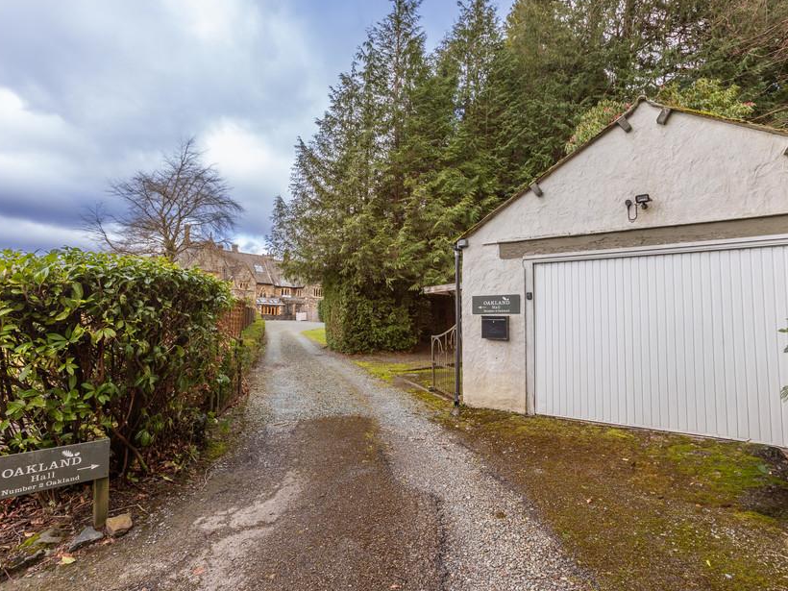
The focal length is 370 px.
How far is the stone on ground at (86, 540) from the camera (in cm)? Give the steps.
Edges: (67, 549), (104, 534)
Actual span ≈ 28.5 cm
Apparent span = √((104 − 67)² + (549 − 534)²) = 40 px
Distance from the camera = focal length × actual span / apparent span = 370 × 28.5 / 40 = 263.6 cm
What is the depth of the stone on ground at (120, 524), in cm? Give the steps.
Edges: (104, 529), (133, 521)
Actual span ≈ 22.4 cm
Apparent span = √((133 − 104)² + (529 − 521)²) = 30 px
Distance from the camera = focal length × actual span / apparent span = 370 × 22.4 / 30 = 276.3 cm
